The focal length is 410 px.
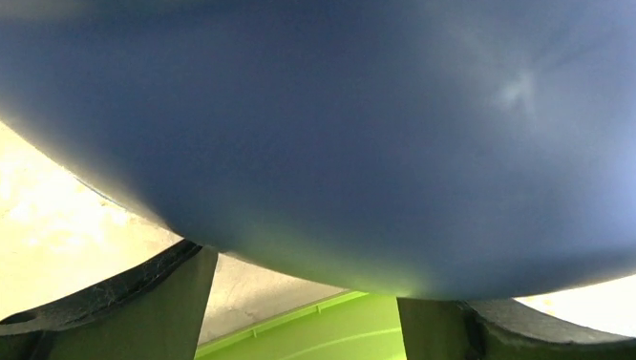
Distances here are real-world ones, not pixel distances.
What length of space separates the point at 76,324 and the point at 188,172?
0.03m

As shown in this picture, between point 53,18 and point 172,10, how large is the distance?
20 millimetres

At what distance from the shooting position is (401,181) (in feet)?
0.22

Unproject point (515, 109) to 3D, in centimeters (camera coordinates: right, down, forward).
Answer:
(3.0, -1.1, 6.1)

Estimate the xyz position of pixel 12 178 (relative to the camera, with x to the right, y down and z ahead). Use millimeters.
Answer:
(-172, -1, 232)

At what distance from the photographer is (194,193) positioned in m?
0.07

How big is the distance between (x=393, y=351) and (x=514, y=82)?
0.803 feet

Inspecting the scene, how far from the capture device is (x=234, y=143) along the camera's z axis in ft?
0.22

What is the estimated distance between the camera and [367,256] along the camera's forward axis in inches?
2.94

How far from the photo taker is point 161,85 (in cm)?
6.6

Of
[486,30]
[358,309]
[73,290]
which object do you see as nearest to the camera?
[486,30]

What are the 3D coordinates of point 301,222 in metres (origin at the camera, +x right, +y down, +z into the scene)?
(-0.003, 0.007, 0.072)

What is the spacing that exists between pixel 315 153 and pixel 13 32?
5.3 cm

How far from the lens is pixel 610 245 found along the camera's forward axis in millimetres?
68

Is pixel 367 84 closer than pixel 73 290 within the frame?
Yes

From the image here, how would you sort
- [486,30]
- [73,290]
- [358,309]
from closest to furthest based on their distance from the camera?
[486,30] < [73,290] < [358,309]

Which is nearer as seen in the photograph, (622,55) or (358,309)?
(622,55)

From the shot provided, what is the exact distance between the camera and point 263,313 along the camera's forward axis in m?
0.30

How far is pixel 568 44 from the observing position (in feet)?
0.19

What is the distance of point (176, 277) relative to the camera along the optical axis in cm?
10.7
